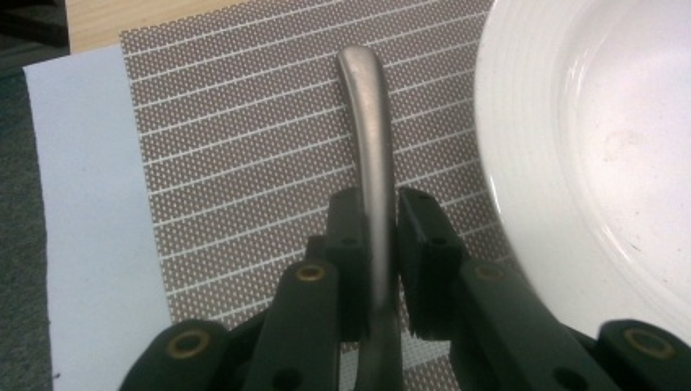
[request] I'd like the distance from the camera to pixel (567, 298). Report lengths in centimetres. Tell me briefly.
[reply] The distance between the lens and pixel (567, 298) is 9.3 cm.
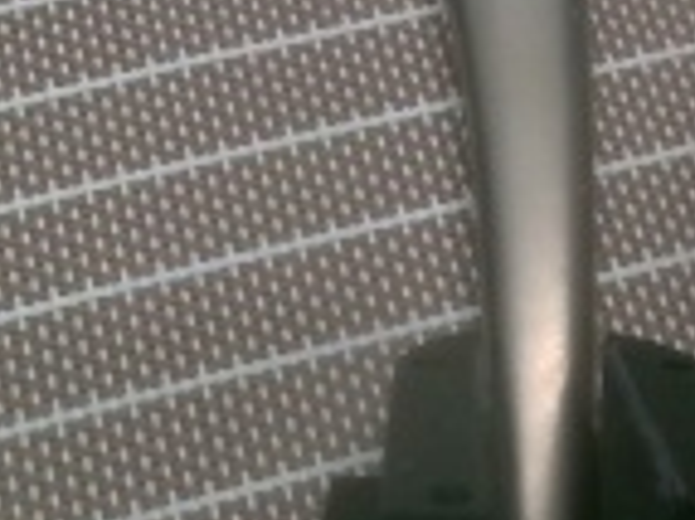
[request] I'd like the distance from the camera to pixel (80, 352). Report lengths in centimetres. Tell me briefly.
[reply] The distance between the lens and pixel (80, 352) is 11.5 cm.
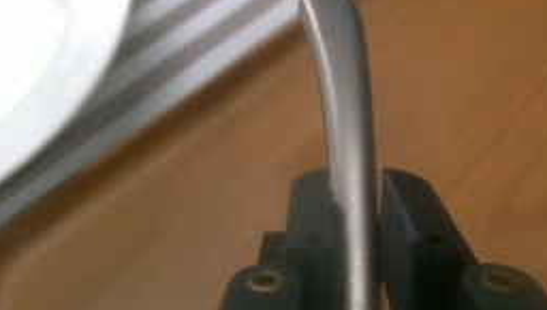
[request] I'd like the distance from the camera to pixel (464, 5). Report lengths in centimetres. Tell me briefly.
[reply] The distance between the lens and pixel (464, 5) is 22.5 cm.
